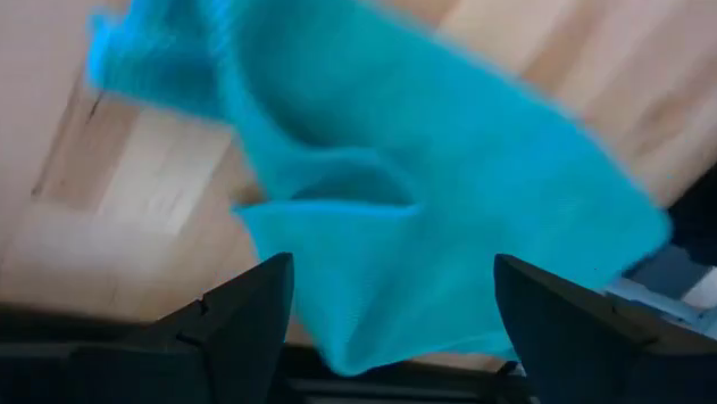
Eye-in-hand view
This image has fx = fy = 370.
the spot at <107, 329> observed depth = 14.5 cm.
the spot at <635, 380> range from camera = 5.7 cm.
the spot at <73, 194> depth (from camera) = 11.6 cm.
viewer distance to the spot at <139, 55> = 8.5 cm.
